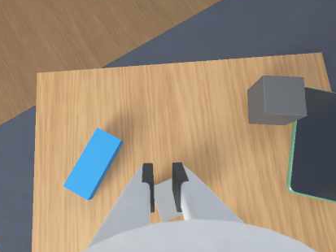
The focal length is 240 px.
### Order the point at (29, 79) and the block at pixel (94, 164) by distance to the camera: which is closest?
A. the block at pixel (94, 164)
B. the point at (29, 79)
A

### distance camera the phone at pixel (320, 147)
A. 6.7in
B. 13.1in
B

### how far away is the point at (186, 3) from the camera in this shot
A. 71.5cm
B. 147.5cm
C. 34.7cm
B

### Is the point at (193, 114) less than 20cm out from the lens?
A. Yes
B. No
B

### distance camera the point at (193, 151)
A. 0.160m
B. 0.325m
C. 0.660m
B

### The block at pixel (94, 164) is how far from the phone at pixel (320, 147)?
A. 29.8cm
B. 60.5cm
A

